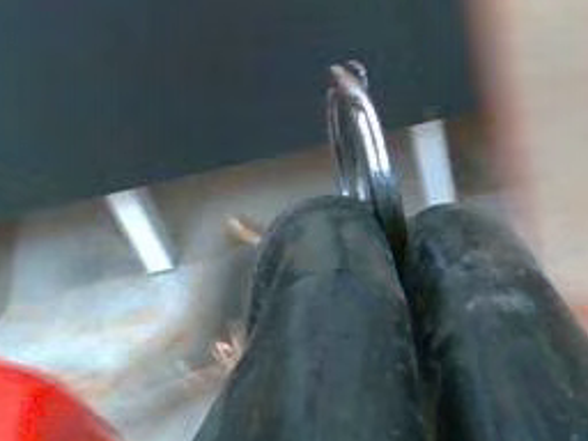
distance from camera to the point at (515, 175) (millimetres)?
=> about 288 millimetres
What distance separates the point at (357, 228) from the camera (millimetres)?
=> about 80 millimetres
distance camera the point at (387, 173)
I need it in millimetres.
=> about 99 millimetres
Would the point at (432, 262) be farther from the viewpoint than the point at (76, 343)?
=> no
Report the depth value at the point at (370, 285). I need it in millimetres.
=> about 70 millimetres
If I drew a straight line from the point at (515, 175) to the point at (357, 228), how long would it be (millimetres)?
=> about 218 millimetres
